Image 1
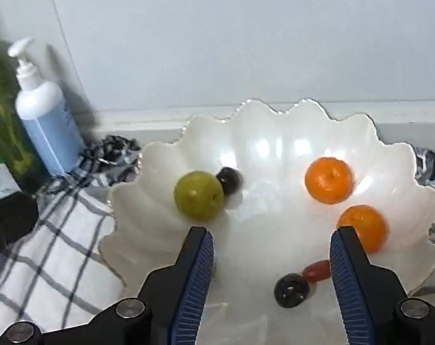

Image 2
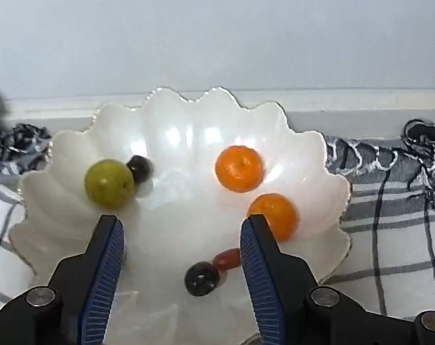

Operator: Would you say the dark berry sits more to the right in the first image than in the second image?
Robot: yes
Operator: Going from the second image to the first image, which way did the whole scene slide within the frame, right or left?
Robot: right
